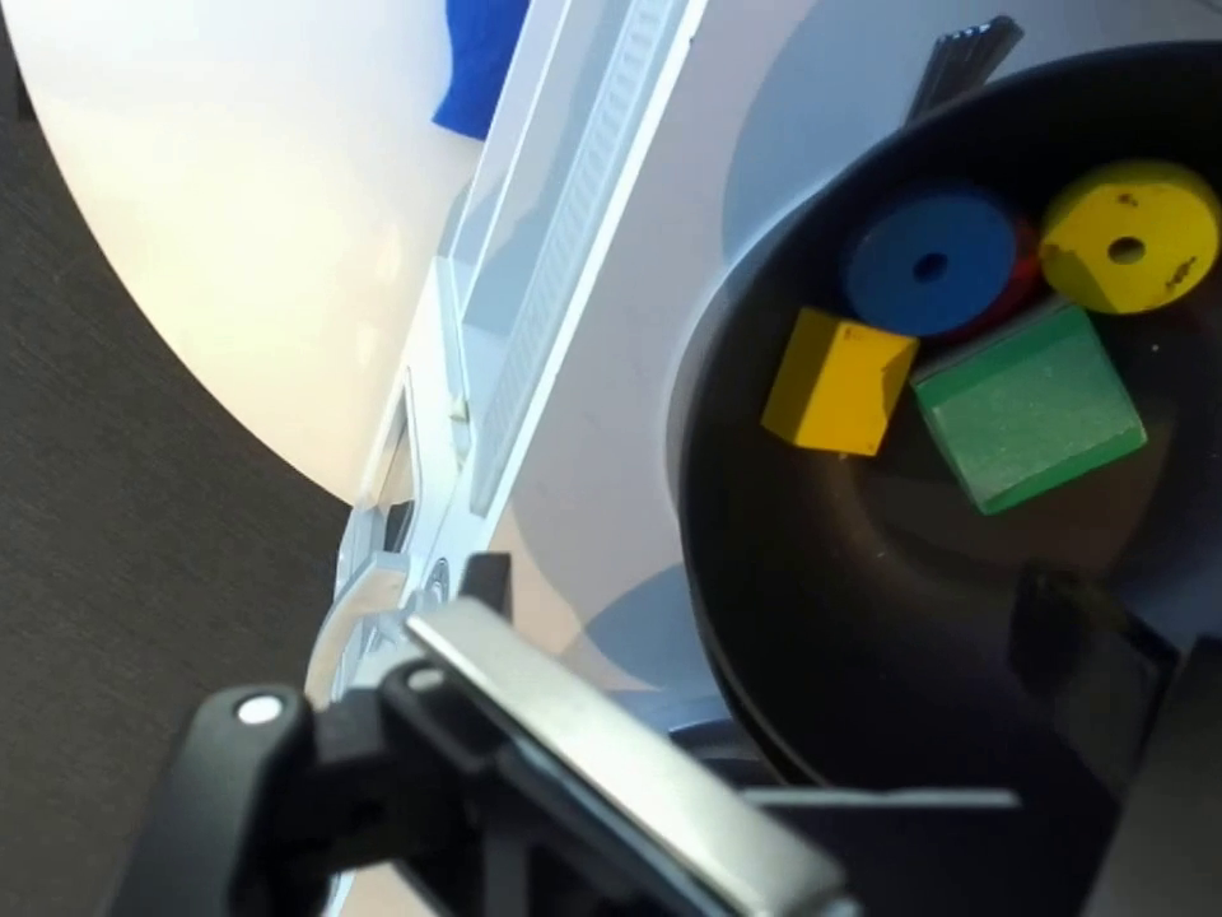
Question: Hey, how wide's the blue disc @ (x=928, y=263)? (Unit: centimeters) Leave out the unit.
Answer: 4.7

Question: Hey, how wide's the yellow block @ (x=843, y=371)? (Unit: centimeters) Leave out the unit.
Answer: 3.5

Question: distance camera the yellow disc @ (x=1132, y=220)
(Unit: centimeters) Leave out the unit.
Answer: 25.1

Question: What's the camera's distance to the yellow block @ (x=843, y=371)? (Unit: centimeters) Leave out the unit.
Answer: 26.5

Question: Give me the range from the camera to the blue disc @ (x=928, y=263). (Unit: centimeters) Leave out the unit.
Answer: 26.1

